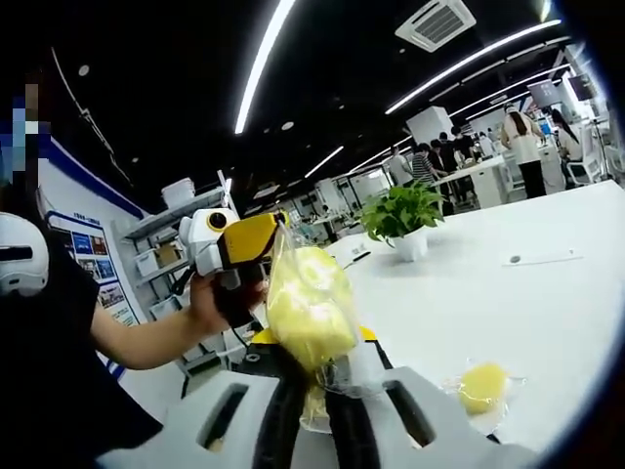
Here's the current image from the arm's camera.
The depth of the surface at (413, 118) is 4.75 m.
The picture puts the surface at (344, 157) at a depth of 5.79 m.
distance from the surface at (185, 194) to the surface at (270, 232) is roughly 2.44 m
The depth of the surface at (185, 194) is 2.04 m.
Comparing how far the surface at (270, 232) and the surface at (431, 122) are from the camera, the nearer is the surface at (270, 232).
The surface at (413, 118) and the surface at (344, 157) sit about 2.44 m from each other.
